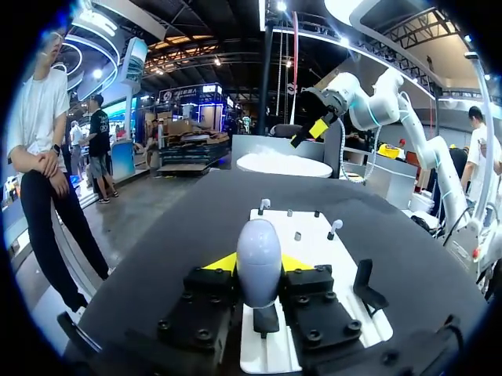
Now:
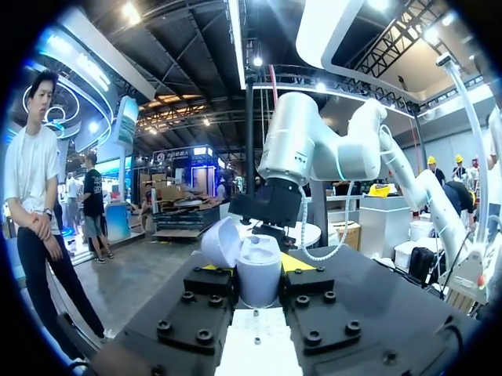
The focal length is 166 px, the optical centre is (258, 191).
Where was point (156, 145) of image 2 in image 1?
[162, 85]
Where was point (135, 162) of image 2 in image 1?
[140, 102]
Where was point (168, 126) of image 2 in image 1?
[175, 66]
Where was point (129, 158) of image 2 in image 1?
[135, 99]
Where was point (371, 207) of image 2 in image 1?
[378, 165]
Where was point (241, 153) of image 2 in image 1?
[251, 94]
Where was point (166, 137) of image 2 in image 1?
[173, 77]
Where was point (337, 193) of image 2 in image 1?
[346, 145]
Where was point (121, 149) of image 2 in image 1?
[129, 88]
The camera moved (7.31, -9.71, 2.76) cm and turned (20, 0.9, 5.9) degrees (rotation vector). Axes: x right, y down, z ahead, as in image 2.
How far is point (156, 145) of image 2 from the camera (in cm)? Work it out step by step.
In image 1: (162, 85)
Lens distortion: too large to triangulate
Depth by eye ≈ 551.6 cm
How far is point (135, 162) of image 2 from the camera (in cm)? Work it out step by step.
In image 1: (140, 102)
Lens distortion: too large to triangulate
Depth by eye ≈ 512.7 cm
